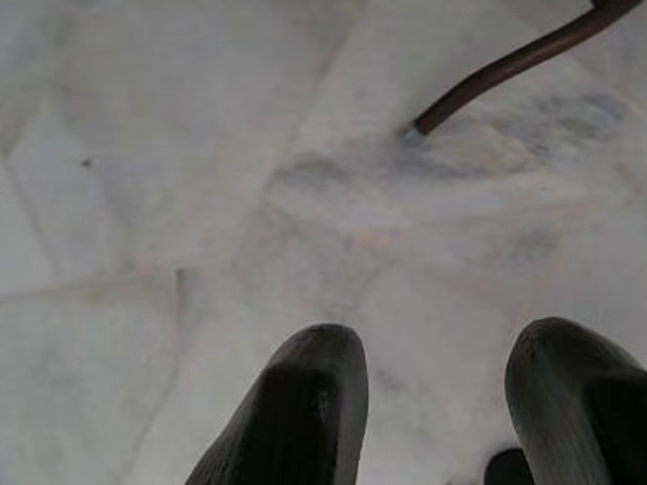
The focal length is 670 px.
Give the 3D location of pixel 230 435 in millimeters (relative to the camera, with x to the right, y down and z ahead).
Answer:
(-10, 21, 72)

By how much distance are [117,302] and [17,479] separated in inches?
9.27

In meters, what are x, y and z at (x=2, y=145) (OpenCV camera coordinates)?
(-0.416, -0.124, 0.930)

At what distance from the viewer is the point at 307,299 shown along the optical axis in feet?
2.466

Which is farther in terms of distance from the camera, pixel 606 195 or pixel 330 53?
pixel 330 53

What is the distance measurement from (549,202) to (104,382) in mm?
549

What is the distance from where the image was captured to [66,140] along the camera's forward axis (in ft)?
2.990

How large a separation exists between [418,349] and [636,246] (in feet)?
0.826

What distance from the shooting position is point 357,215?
76.1cm

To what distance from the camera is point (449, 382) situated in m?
0.683

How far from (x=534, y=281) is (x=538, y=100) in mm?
204

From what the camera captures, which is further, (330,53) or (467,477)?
(330,53)

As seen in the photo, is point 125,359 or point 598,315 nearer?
point 598,315

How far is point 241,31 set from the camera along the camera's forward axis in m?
0.890

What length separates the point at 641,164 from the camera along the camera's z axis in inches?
26.99

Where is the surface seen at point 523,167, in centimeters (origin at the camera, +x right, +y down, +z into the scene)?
(21.8, -8.1, 71.9)

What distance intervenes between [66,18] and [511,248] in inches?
26.31

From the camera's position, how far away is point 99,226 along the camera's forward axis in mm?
864

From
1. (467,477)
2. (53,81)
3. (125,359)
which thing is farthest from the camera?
(53,81)

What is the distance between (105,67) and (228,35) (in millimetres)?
169

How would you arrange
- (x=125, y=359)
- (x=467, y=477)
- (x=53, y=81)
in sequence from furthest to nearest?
(x=53, y=81) > (x=125, y=359) > (x=467, y=477)

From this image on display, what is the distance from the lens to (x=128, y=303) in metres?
0.819

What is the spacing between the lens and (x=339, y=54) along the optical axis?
2.727 ft
